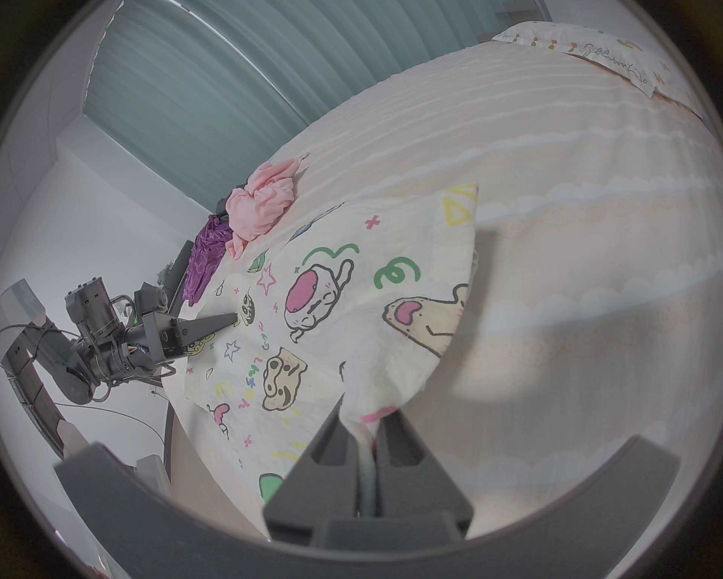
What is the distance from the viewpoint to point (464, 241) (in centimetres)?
7.2

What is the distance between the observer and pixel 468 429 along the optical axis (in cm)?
7.1

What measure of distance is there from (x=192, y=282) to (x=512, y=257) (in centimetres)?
70.6

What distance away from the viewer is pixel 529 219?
3.76 inches

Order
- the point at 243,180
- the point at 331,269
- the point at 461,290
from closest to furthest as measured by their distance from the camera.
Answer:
1. the point at 461,290
2. the point at 331,269
3. the point at 243,180

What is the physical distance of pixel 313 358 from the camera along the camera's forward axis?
102 millimetres

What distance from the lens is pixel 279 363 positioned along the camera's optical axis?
0.123 meters

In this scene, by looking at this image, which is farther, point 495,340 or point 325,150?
point 325,150

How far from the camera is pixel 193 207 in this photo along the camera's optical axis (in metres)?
1.712

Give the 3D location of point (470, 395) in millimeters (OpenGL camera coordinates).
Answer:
(53, -50, -79)

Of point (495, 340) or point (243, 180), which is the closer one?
point (495, 340)

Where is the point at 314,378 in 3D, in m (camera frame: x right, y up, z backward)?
(-0.026, -0.049, -0.102)

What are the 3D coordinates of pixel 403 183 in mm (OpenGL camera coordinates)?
(42, 106, -177)

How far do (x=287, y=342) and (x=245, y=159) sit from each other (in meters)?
2.004

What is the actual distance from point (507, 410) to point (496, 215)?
11.6 cm

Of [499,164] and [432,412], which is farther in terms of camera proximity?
[499,164]

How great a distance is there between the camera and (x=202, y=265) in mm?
489

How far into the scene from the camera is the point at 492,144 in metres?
0.135

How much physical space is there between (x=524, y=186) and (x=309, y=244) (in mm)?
155

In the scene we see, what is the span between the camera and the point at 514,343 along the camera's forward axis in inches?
3.08

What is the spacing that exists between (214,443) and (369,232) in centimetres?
29.8

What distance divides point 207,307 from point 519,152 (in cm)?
36.4

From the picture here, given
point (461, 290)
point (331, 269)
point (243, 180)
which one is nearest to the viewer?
point (461, 290)
